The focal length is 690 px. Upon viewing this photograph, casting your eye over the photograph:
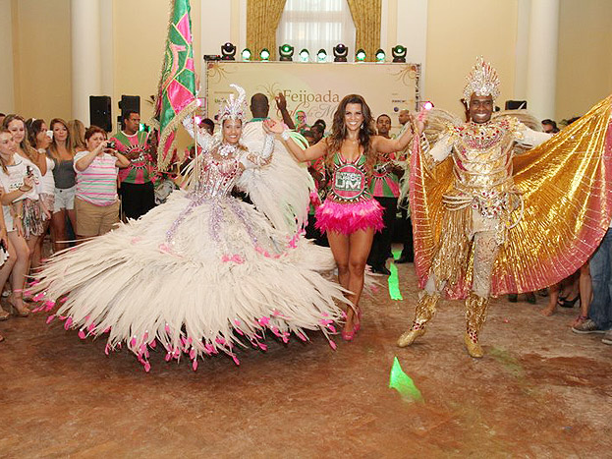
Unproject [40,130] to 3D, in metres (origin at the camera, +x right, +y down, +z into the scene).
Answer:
(-2.51, -0.94, 6.56)

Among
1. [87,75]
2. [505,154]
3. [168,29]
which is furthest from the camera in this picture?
[87,75]

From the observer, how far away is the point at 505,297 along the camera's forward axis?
672 centimetres

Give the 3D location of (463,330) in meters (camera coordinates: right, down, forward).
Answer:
(1.24, 0.80, 5.43)

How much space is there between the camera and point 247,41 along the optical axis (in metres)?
14.3

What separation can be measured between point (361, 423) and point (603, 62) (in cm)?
1298

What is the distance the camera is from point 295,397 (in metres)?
4.00

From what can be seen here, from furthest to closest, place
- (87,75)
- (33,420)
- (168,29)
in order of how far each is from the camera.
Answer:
(87,75)
(168,29)
(33,420)

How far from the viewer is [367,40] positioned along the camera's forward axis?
14264 millimetres

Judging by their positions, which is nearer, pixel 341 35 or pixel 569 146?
pixel 569 146

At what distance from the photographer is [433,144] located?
193 inches

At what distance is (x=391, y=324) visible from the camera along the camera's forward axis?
5608mm

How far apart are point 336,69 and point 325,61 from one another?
735mm

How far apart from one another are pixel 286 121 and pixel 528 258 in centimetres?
260

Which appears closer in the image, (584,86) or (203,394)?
(203,394)

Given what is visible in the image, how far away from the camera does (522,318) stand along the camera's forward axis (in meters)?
5.90

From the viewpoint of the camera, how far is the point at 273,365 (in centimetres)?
457

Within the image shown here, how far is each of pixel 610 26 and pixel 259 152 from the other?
464 inches

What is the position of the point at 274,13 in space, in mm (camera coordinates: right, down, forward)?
(-653, -4488, 14334)

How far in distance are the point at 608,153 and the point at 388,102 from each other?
8.58 m

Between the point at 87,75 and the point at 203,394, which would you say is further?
the point at 87,75

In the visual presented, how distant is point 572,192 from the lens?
4.81 metres

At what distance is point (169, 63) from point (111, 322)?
7.62 feet
